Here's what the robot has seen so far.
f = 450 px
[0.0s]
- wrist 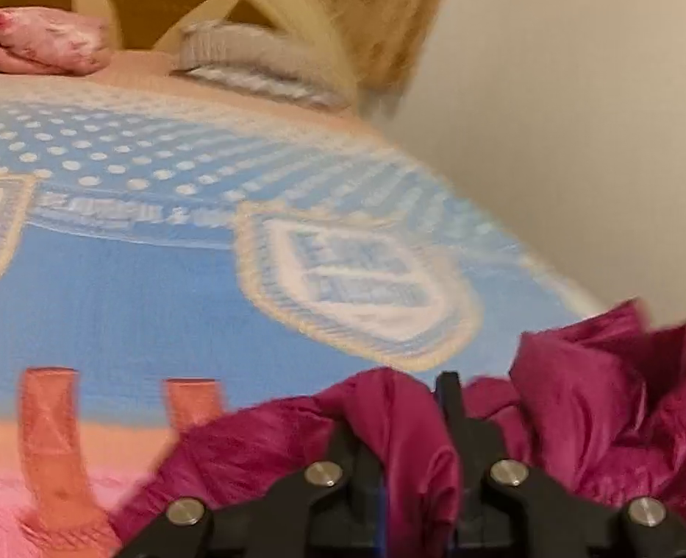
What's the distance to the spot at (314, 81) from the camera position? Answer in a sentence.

The image puts the spot at (314, 81) at a depth of 4.7 ft.

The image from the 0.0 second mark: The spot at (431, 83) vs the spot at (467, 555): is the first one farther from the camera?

yep

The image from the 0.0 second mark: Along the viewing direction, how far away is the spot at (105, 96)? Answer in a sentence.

In camera coordinates, the spot at (105, 96) has a depth of 2.8 ft.

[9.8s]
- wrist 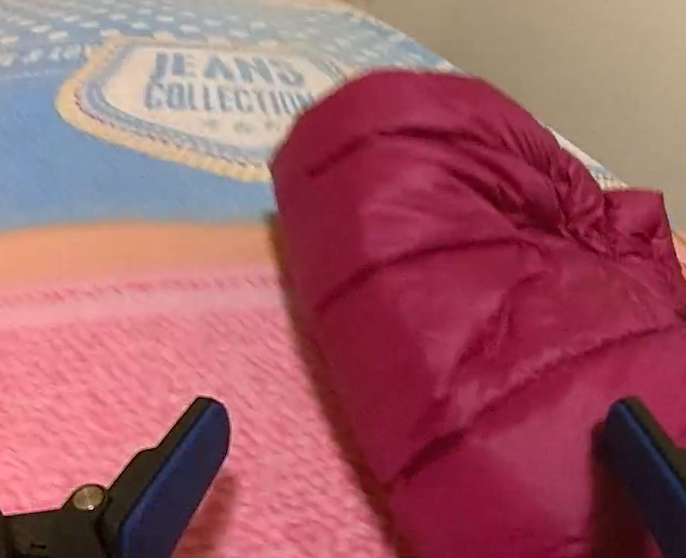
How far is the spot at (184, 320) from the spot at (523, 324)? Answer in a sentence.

Measured in 3D, the distance from the spot at (184, 320) to the spot at (523, 324) is 0.5 ft.

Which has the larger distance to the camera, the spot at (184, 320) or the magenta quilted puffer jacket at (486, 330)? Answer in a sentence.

Of the spot at (184, 320) and the magenta quilted puffer jacket at (486, 330), the one farther from the camera is the spot at (184, 320).

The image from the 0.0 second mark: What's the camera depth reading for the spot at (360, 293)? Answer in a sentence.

The distance from the camera to the spot at (360, 293) is 1.8 ft.

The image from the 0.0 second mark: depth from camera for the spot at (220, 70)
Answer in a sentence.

The scene depth at the spot at (220, 70) is 4.1 ft.

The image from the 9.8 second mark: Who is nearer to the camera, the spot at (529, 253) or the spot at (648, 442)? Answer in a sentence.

Comparing how far the spot at (529, 253) and the spot at (648, 442) are from the camera, the nearer is the spot at (648, 442).

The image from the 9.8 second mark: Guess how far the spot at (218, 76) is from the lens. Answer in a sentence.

The spot at (218, 76) is at a depth of 1.5 ft.

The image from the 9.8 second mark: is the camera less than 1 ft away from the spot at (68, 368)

yep

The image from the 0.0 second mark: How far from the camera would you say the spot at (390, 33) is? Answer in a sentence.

Relative to the camera, the spot at (390, 33) sits at a depth of 5.6 ft.

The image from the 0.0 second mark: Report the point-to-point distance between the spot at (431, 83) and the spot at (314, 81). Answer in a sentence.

Between the spot at (431, 83) and the spot at (314, 81), the distance is 2.5 ft.

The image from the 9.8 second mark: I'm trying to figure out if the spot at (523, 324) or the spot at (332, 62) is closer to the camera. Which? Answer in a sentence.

In the comparison between the spot at (523, 324) and the spot at (332, 62), the closer to the camera is the spot at (523, 324).

